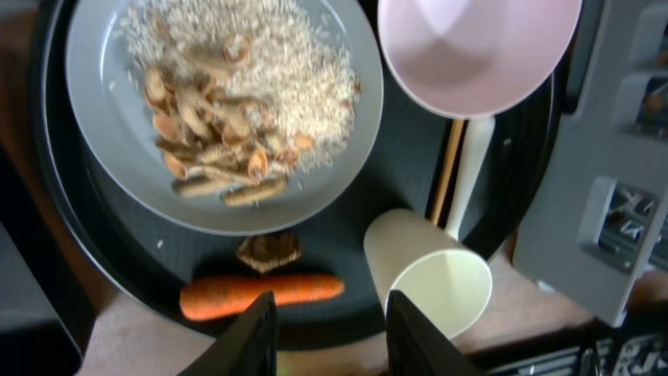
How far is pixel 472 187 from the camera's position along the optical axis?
283 mm

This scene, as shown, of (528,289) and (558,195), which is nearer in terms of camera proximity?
(558,195)

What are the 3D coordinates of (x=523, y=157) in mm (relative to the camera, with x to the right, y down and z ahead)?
(160, -27, 286)

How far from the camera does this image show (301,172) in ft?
0.832

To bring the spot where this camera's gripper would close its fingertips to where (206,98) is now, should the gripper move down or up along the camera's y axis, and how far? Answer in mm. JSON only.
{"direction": "up", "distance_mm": 88}

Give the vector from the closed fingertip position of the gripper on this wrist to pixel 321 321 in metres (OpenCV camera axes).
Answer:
(-0.011, 0.089, 0.219)

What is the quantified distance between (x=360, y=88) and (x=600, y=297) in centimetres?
24.1

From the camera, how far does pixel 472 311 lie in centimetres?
23.6

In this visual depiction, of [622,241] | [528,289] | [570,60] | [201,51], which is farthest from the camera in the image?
[528,289]

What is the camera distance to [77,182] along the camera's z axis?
8.55 inches

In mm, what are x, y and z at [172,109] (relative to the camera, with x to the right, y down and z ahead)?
(-99, -49, 205)

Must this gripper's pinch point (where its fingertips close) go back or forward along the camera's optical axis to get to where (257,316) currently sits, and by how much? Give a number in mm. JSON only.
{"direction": "back", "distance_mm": 19}

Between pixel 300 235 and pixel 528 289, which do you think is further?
pixel 528 289

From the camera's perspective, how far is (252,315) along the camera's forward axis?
77 millimetres

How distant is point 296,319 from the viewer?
1.012 feet

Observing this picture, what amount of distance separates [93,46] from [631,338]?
0.595 m

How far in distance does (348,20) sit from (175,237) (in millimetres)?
196

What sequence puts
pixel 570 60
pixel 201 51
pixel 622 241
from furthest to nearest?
pixel 622 241, pixel 570 60, pixel 201 51

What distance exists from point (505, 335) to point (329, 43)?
37.7cm

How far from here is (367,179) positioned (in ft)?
0.889

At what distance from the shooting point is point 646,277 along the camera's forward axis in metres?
0.403

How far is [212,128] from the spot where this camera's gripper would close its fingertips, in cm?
16.2

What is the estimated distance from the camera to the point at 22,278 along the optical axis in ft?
0.805

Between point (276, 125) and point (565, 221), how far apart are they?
0.244 m

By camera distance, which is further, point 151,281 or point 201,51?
point 151,281

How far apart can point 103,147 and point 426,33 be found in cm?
22.3

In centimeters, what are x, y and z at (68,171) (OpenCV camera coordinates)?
(-16.8, -1.1, 21.1)
